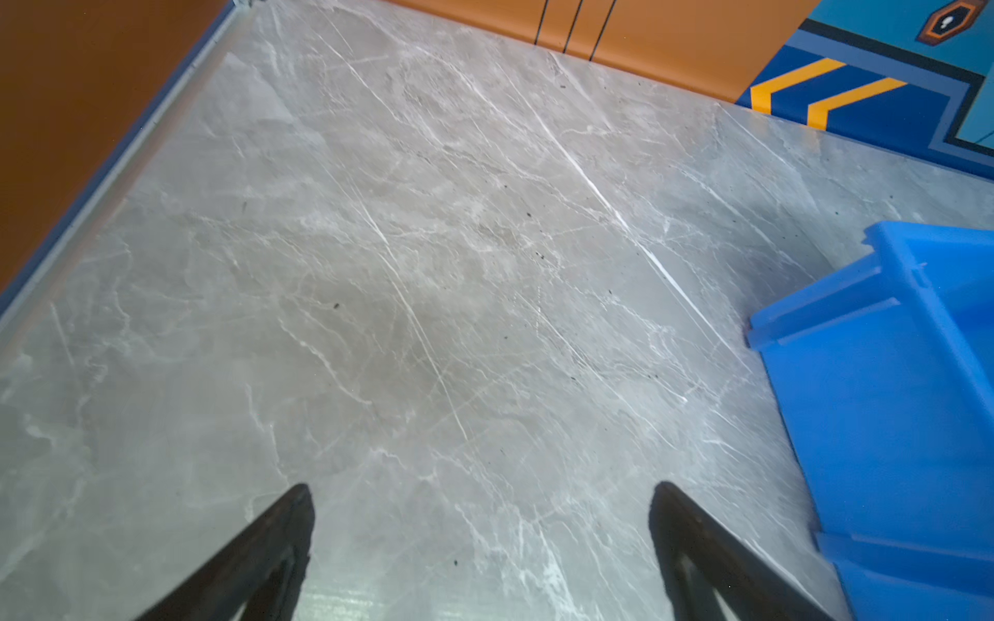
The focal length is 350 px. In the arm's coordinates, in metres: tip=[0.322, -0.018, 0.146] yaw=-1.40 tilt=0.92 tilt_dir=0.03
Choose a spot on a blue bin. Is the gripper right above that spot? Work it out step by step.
Blue bin: at (875, 345)
Going straight down, the gripper lands at: (444, 493)
Offset right in the image ≈ 0.252 m
Offset up in the image ≈ 0.072 m
Image right, in the arm's axes = (cos(yaw), sin(yaw)) = (cos(-1.40), sin(-1.40)) = (0.170, -0.985)
Image up, in the arm's axes = (-sin(yaw), cos(yaw)) = (0.985, 0.170)
Move = offset right × image right + offset up × image up = 0.252 × (0.170, -0.985) + 0.072 × (0.985, 0.170) = (0.114, -0.236) m
Target = tip + move = (0.322, -0.018) + (0.114, -0.236) = (0.436, -0.254) m
Distance to move = √(0.114² + (-0.236)²) = 0.262 m
Lined up (within 0.02 m)? 0.262 ≥ 0.02, so no
